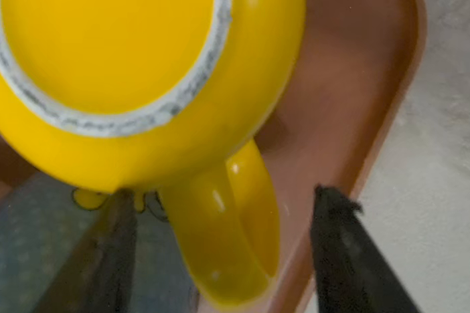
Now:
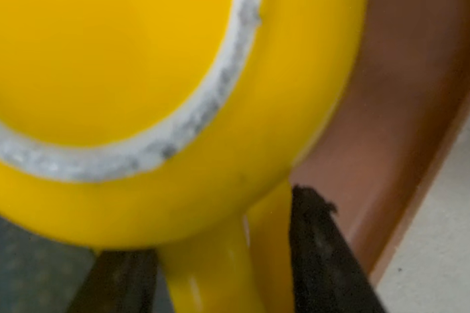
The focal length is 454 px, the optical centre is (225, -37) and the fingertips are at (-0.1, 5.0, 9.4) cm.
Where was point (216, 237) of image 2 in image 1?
[206, 173]
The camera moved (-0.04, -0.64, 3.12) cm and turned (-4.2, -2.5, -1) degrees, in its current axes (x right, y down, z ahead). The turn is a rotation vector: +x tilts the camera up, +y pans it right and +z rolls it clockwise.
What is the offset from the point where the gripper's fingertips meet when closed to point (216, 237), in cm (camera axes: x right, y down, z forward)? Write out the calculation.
In image 1: (206, 173)
Lens distortion: small
Without the rotation = (206, 173) rotated by (4.2, 2.5, 1) degrees = (223, 133)
Disparity in y = 133 − 237 = -104 px
Pixels from centre = 133 − (-37) = 170 px
Depth = (focal length × move down − pixels from centre × move ahead) / disparity = (454 × (-0.64) − 170 × 3.12) / (-104) = (-290.56 − 530.4) / (-104) = -820.96 / (-104) = 7.9 cm
Right of the camera ≈ -0.2 cm
Down from the camera ≈ 4.5 cm
Offset = (right, down, depth) − fingertips = (-0.2, 4.5, 7.9) − (-0.1, 5.0, 9.4) = (-0.1, -0.5, -1.5) cm
Would closing now pinch that exact spot? maybe
